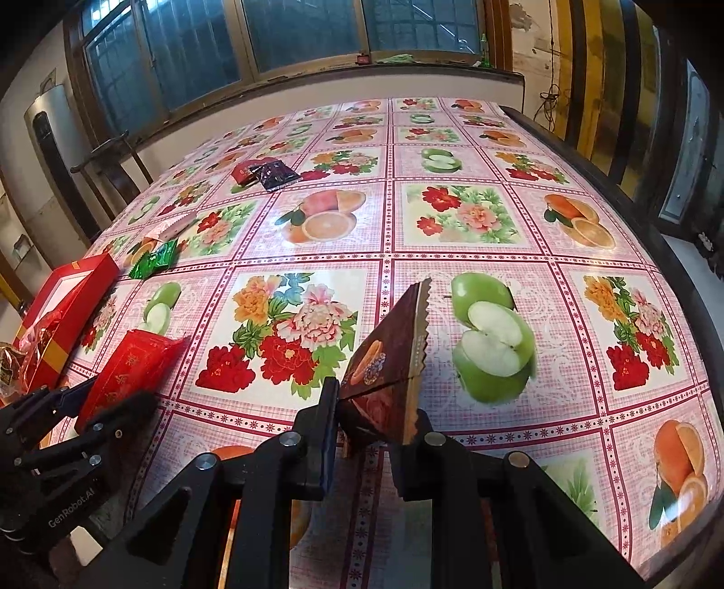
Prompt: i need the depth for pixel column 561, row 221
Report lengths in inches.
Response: That's 7.6 inches.

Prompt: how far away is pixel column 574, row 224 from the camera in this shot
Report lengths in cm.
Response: Depth: 19.0 centimeters.

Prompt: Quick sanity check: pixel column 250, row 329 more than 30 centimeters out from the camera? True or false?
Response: false

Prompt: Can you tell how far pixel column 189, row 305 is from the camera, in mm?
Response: Looks like 188 millimeters.

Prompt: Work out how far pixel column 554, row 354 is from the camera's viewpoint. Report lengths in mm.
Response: Its depth is about 122 millimeters.

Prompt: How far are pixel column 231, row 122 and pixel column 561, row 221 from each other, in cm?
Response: Roughly 158.5 centimeters in a straight line.

